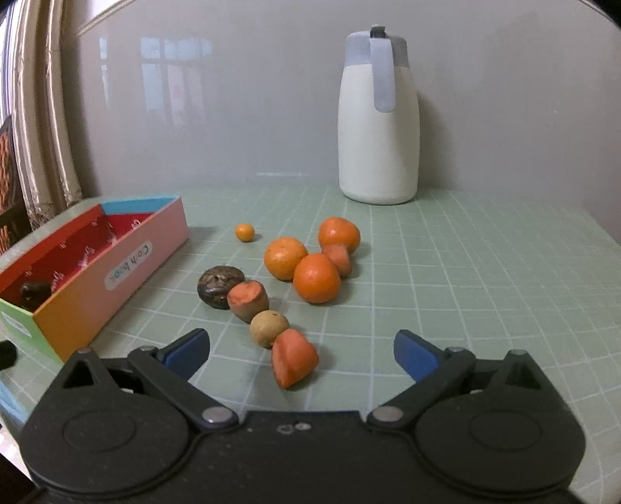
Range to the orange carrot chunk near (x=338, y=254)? about 0.251 metres
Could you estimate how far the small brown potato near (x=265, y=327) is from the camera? about 0.185 metres
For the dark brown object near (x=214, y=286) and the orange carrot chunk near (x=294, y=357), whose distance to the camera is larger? the dark brown object
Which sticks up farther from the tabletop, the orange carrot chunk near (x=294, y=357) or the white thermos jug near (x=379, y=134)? the white thermos jug
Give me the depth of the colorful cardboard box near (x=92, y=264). about 0.199 metres
